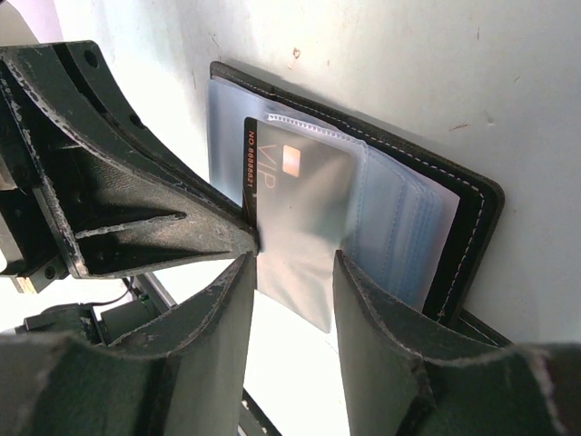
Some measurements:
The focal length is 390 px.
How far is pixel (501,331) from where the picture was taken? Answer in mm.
108 millimetres
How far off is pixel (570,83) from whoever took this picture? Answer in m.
0.079 metres
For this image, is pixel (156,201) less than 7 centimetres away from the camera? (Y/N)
N
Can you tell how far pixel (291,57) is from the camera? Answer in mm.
152 millimetres
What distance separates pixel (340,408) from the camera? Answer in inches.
7.7 inches
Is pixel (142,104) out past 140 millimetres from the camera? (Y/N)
Y
